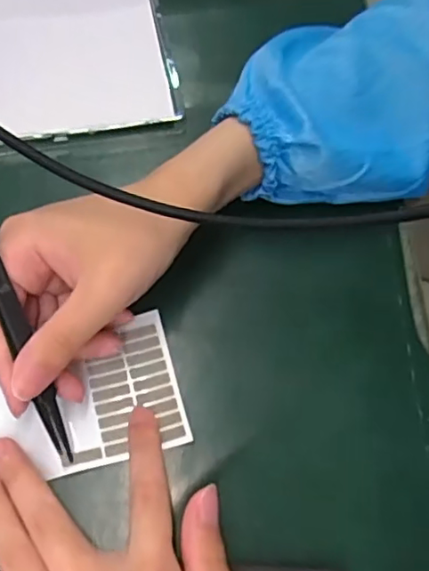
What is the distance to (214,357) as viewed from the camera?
31.7 cm

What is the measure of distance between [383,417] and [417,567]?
0.215 ft

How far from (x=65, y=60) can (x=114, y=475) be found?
0.319 meters

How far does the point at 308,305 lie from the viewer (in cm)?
34.0

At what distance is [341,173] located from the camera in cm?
31.9

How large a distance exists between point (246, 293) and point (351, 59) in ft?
0.478

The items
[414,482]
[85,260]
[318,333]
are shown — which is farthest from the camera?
[318,333]

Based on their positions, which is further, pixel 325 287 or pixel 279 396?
pixel 325 287

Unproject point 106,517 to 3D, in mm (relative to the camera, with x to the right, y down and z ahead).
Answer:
(-51, 108, 277)

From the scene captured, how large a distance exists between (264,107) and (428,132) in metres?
0.101

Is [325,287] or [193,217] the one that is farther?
[325,287]

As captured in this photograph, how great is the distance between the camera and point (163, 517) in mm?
249

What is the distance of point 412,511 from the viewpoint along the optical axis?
0.290m

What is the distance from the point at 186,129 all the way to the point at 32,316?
0.563ft

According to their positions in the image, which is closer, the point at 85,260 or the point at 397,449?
the point at 85,260

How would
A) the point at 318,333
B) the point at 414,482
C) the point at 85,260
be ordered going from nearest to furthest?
the point at 85,260 → the point at 414,482 → the point at 318,333

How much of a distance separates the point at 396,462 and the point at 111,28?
349 mm

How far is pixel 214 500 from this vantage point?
251mm

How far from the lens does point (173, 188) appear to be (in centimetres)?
28.2

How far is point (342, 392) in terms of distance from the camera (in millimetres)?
312

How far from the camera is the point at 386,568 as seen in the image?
27.6cm

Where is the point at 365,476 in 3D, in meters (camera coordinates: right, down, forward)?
(0.070, 0.090, 0.294)

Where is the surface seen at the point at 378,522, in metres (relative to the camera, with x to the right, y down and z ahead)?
(0.073, 0.107, 0.285)
